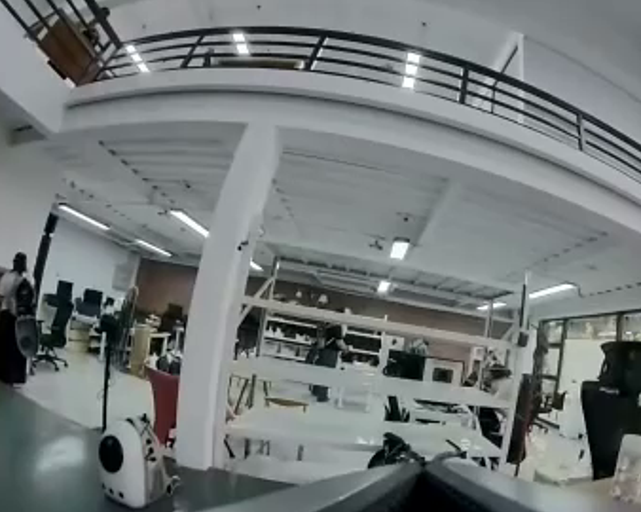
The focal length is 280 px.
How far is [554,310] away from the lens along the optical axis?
5.191 m

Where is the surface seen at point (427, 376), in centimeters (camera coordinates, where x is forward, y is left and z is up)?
(246.2, -98.7, -115.4)

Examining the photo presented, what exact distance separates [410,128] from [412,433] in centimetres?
233.0

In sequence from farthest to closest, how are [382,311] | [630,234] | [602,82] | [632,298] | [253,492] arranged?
1. [382,311]
2. [632,298]
3. [602,82]
4. [630,234]
5. [253,492]

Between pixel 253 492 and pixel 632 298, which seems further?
pixel 632 298

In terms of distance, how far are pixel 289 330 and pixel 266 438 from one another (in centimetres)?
552.0

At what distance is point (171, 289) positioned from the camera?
798.4cm

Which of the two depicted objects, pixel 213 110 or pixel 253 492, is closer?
pixel 253 492

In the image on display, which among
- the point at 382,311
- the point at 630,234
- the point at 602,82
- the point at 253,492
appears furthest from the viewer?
the point at 382,311

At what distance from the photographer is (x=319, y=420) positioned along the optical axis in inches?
83.94

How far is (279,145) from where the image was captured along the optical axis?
229.9cm

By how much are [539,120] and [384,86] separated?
1.564m

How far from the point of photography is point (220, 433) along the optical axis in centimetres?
174.7

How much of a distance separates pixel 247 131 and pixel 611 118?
4067 millimetres

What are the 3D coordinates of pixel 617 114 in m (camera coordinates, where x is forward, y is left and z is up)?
(2.378, -3.491, 2.165)

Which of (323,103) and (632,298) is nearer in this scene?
(323,103)

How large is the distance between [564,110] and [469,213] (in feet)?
5.169

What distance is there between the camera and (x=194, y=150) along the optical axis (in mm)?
3319

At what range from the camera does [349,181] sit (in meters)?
3.177

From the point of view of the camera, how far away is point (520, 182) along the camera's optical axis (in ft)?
6.026

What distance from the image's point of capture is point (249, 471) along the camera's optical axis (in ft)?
6.141

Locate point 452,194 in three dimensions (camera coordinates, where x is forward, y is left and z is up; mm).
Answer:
(2504, -1167, 618)

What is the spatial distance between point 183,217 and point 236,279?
9.256 feet
